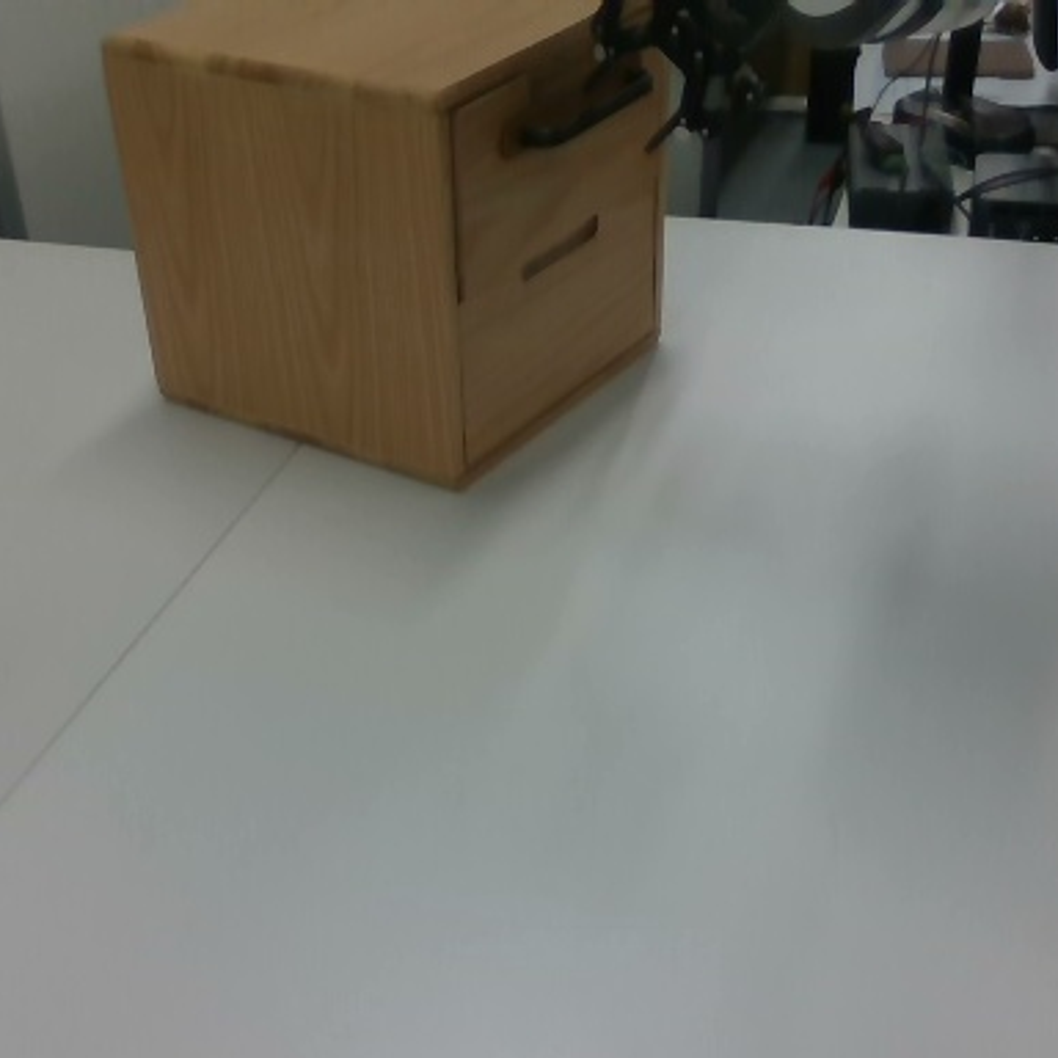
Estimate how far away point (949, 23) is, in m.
1.100
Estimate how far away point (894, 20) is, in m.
1.040
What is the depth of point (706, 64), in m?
1.266
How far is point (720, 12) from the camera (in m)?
1.210
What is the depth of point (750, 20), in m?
1.210
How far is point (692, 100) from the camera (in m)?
1.290
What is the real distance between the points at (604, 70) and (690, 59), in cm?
7.2
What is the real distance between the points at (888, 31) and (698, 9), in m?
0.198
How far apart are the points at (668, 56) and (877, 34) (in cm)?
25.3
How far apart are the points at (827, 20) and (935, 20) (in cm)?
8.6
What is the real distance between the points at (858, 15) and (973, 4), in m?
0.109
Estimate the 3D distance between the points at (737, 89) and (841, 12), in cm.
24.3
